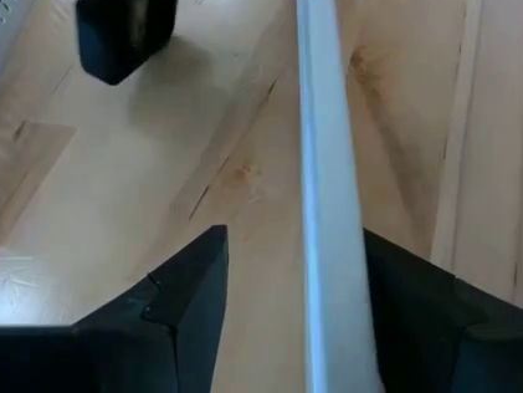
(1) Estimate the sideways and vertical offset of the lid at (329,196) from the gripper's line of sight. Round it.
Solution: 0.01m right, 0.02m up
